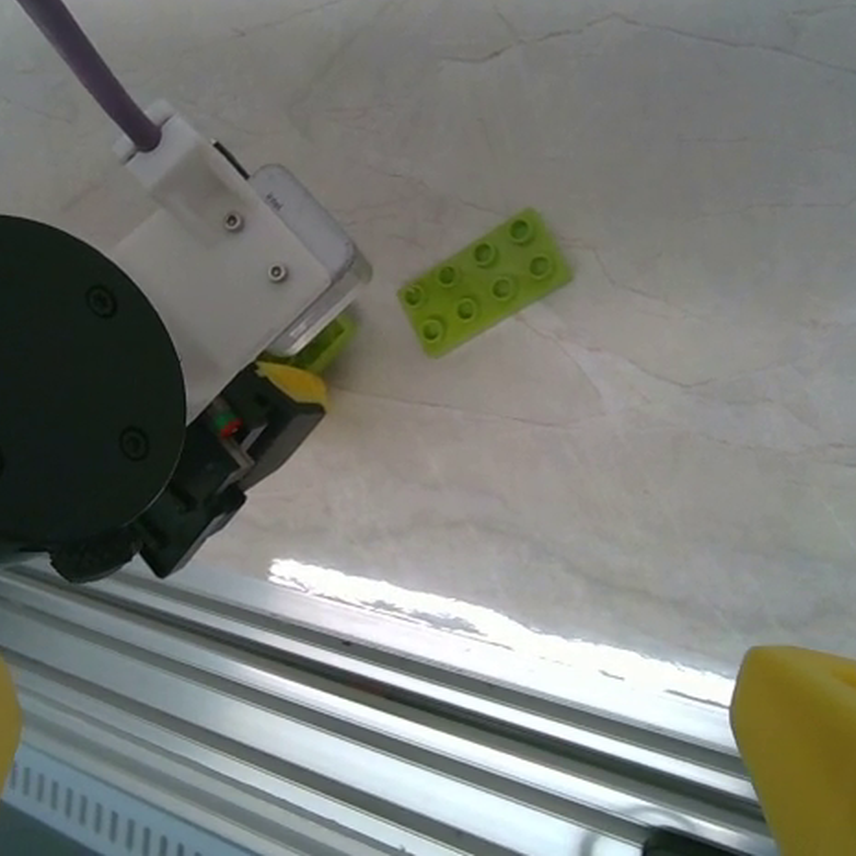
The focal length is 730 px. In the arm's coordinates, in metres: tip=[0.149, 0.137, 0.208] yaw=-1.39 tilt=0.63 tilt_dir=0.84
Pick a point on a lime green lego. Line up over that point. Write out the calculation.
Lime green lego: at (512, 266)
Going straight down, the gripper lands at: (585, 520)
Error right in the image ~ -0.023 m
Error up in the image ~ 0.097 m
Image right, in the arm's axes = (cos(yaw), sin(yaw)) = (cos(-1.39), sin(-1.39)) = (0.180, -0.984)
Image up, in the arm's axes = (-sin(yaw), cos(yaw)) = (0.984, 0.180)
Move = error right * image right + error up * image up = -0.023 * (0.180, -0.984) + 0.097 * (0.984, 0.180) = (0.091, 0.040) m
Target = tip + move = (0.149, 0.137) + (0.091, 0.040) = (0.240, 0.177) m
Distance to move = sqrt(0.091**2 + 0.040**2) = 0.099 m
Lined up before moving (within 0.02 m)? 0.099 >= 0.02, so no
